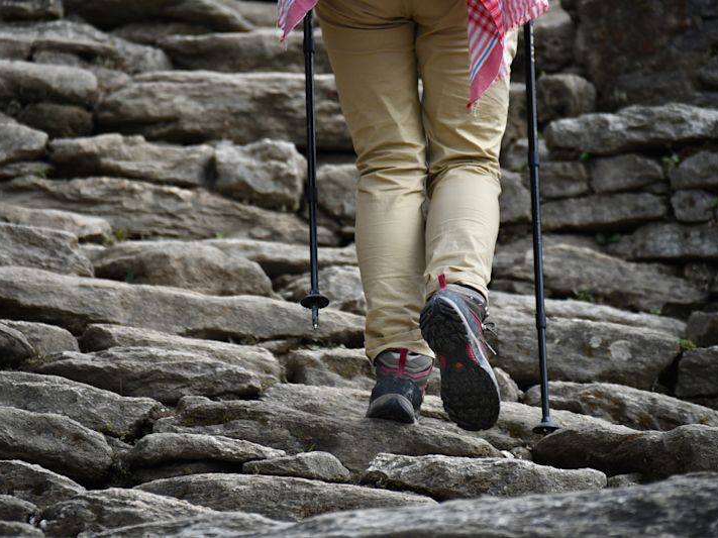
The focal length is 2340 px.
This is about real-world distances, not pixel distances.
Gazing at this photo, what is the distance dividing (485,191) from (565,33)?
35.9 feet

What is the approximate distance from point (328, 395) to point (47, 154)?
7.34 m

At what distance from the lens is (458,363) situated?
23.7 ft

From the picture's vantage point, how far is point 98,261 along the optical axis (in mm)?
13311

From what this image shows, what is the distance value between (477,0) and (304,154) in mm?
9963

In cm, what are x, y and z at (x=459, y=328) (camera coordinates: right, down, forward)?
(31, 18, 713)

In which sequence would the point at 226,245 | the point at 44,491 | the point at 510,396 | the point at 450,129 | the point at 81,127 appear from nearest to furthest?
the point at 44,491 < the point at 450,129 < the point at 510,396 < the point at 226,245 < the point at 81,127

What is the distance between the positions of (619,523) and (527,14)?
12.7 feet

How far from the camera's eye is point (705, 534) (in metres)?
4.40

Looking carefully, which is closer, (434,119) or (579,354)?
(434,119)

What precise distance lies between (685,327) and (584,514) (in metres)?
9.29

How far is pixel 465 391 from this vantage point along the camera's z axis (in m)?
7.30

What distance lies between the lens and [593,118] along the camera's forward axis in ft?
54.8

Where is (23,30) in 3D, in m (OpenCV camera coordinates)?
(-2.90, -2.06, 20.29)

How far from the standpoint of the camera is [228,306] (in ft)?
39.0

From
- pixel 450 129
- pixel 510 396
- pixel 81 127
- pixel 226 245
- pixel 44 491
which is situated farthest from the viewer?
pixel 81 127

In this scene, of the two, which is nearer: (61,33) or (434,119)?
(434,119)

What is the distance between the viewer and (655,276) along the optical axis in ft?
49.9

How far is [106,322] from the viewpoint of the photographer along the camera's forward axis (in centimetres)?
1118

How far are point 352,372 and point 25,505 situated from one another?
14.9ft

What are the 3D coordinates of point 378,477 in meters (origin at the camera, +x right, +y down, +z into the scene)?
(0.06, 0.65, 7.28)

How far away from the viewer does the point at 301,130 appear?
17814 mm
